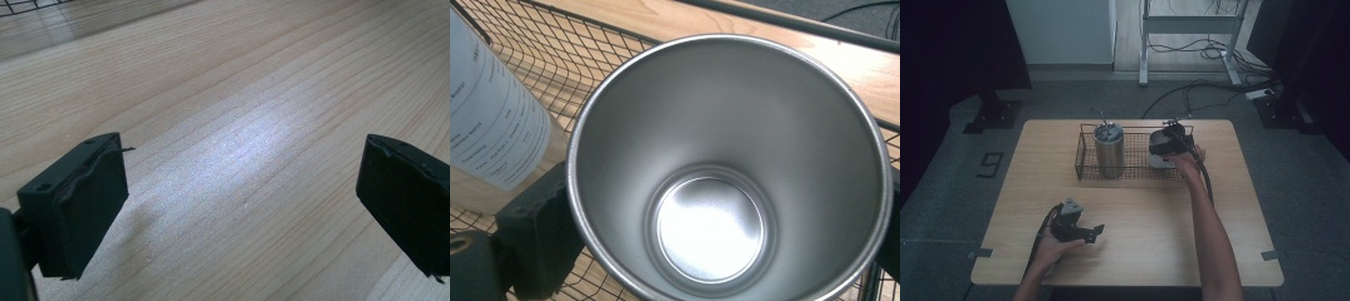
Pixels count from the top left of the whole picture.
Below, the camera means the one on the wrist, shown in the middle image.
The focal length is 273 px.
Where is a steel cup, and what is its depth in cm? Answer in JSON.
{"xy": [724, 126], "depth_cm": 10.1}
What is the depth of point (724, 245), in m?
0.106
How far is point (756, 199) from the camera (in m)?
0.114
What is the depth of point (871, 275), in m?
0.164
